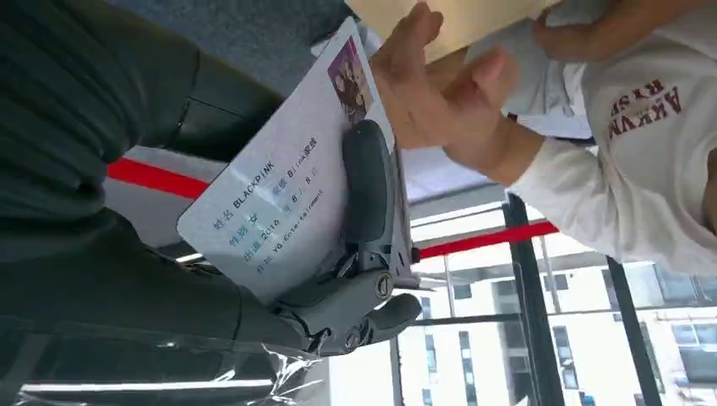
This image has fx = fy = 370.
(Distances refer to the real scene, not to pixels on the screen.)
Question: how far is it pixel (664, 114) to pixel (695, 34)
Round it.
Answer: 11cm

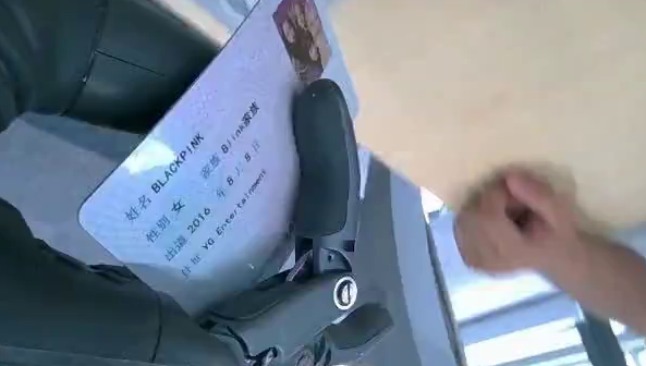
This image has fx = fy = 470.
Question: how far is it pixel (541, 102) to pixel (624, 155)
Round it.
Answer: 12cm

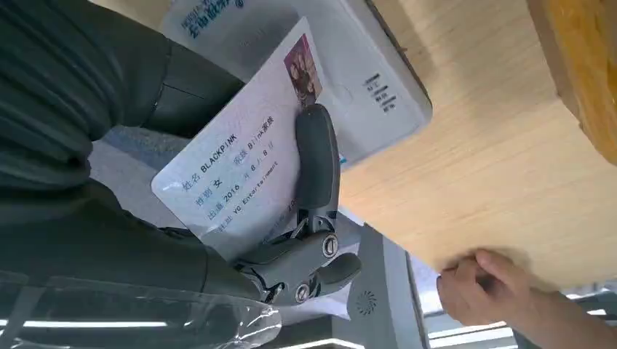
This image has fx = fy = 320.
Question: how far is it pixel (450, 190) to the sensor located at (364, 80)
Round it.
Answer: 16cm

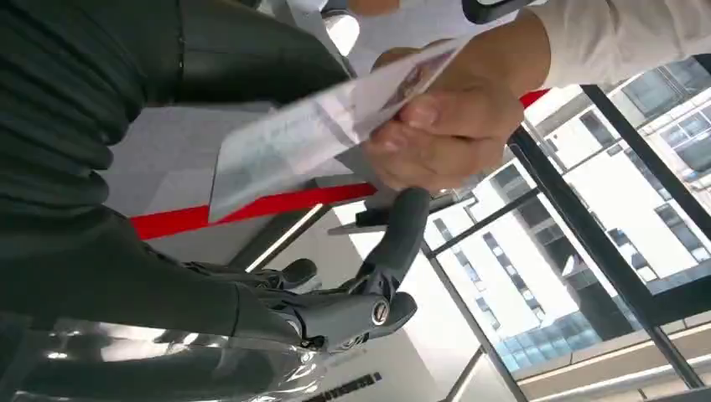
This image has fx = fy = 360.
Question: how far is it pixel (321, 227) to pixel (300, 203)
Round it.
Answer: 197cm

